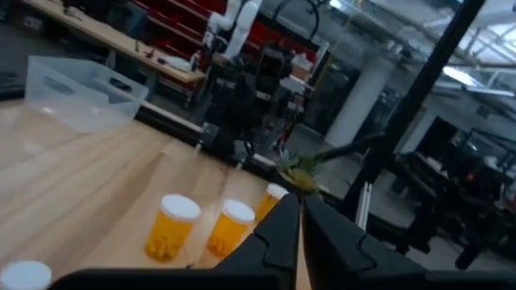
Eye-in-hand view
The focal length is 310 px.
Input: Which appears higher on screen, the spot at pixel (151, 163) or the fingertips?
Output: the spot at pixel (151, 163)
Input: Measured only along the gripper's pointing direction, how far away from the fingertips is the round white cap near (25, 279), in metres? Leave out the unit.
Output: 0.061
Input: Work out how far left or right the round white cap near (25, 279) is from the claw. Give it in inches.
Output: left: 6.7
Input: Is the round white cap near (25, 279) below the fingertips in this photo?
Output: yes
